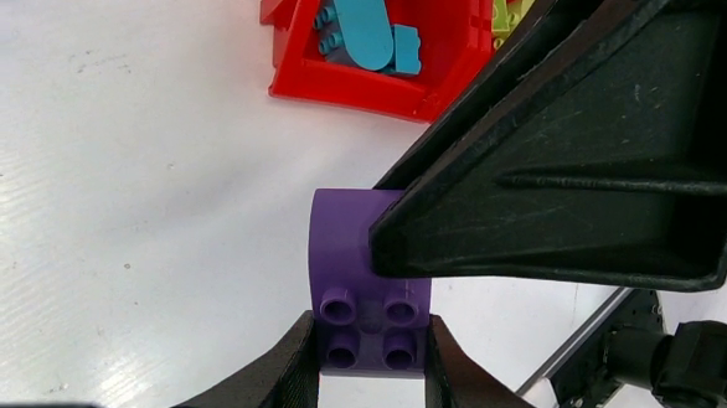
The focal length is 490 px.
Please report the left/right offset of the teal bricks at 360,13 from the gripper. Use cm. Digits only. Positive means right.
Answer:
-2.0
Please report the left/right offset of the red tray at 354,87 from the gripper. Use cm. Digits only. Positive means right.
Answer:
-2.3
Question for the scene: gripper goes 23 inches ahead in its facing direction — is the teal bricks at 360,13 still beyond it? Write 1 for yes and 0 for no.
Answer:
0
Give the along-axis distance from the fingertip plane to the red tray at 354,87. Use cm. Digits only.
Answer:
20.4
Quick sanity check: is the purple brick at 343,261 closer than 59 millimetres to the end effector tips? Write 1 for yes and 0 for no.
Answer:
1
